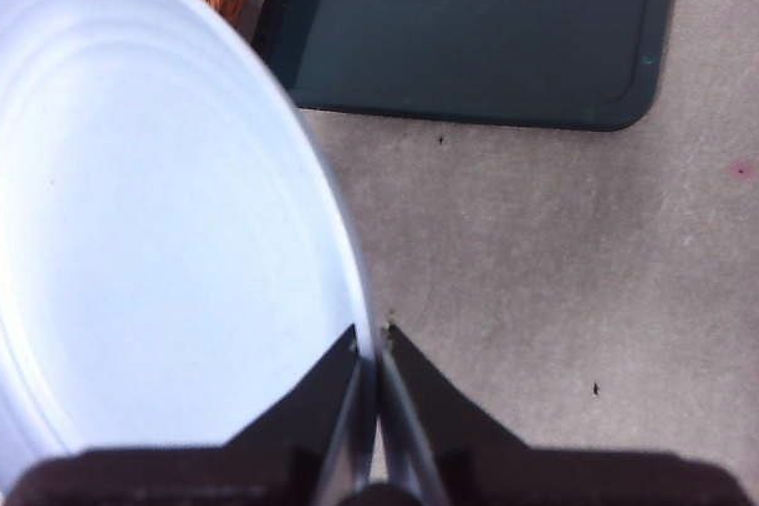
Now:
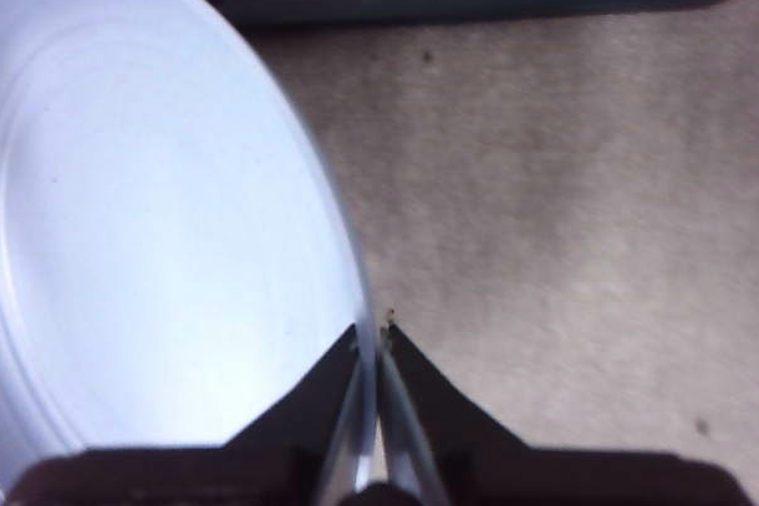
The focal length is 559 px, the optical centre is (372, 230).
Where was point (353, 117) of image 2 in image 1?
[385, 171]
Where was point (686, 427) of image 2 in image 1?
[588, 391]
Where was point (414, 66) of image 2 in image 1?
[432, 144]
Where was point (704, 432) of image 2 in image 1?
[600, 395]
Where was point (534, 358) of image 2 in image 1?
[489, 341]
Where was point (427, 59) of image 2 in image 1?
[440, 140]
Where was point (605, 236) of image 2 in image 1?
[543, 260]
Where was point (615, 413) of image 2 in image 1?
[541, 381]
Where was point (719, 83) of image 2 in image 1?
[616, 174]
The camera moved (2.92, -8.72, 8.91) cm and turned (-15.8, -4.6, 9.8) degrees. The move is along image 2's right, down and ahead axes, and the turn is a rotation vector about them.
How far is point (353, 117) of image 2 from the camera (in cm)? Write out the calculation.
Same point in image 1: (385, 171)
Lens distortion: small
Corrected for the turn = (385, 171) rotated by (15.8, 4.6, -9.8) degrees = (408, 1)
Disparity in y = 1 - 117 = -116 px
Pixels from centre = 1 - 230 = -229 px
Depth = (focal length · move down - pixels from centre · move ahead) / disparity = (559 · (-8.72) - (-229) · 8.91) / (-116) = (-4874.48 - (-2040.39)) / (-116) = -2834.09 / (-116) = 24.4 cm
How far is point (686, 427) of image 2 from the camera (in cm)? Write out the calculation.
Same point in image 1: (588, 391)
Lens distortion: small
Corrected for the turn = (588, 391) rotated by (15.8, 4.6, -9.8) degrees = (645, 193)
Disparity in y = 193 - 427 = -234 px
Pixels from centre = 193 - 230 = -37 px
Depth = (focal length · move down - pixels from centre · move ahead) / disparity = (559 · (-8.72) - (-37) · 8.91) / (-234) = (-4874.48 - (-329.67)) / (-234) = -4544.81 / (-234) = 19.4 cm
